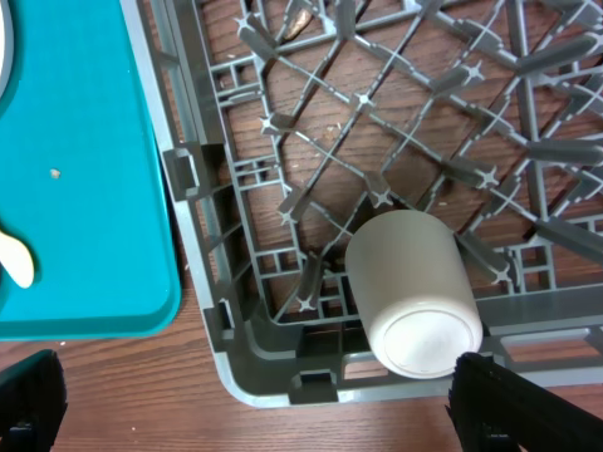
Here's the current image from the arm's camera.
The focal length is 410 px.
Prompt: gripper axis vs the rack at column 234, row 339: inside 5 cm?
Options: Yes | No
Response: No

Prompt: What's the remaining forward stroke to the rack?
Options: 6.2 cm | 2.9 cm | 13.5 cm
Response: 13.5 cm

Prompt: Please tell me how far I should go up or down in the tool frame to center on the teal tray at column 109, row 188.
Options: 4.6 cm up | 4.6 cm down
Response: 4.6 cm down

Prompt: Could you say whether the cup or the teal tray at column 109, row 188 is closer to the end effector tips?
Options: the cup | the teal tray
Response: the cup

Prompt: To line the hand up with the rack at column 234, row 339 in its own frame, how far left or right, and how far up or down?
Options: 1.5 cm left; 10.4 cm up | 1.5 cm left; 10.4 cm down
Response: 1.5 cm left; 10.4 cm down

